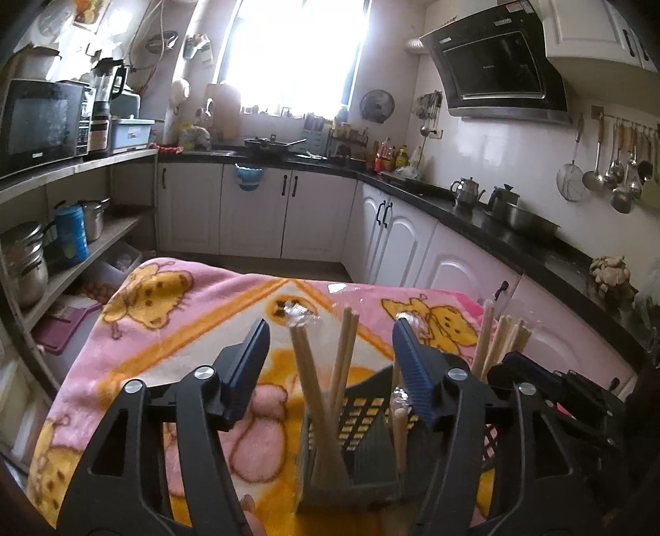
- Estimate depth: the point at column 221, row 120. Report lengths in metres. Return JSON.
- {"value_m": 1.57}
- When you look at this photo, can you tell me which of the two, the point at column 475, row 339 or the point at column 187, row 200, is positioned farther away from the camera that took it? Return JSON.
- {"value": "point at column 187, row 200"}
- What's the depth of the point at column 401, row 145 in this frame, in metres? Return JSON.
- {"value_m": 1.97}
- I want to know how far the point at column 299, row 265 is from the camera. Report lengths in metres. Return JSON.
- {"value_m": 1.69}
- How far do you reckon the point at column 299, row 265 is from the point at column 397, row 170, in metres? Return JSON.
- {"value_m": 0.94}
- Depth estimate for the point at column 397, row 170, please. Report lengths in metres. Return JSON.
- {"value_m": 1.66}
- Distance of the point at column 474, row 230 from the lens, in metres? Return JSON.
- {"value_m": 0.63}
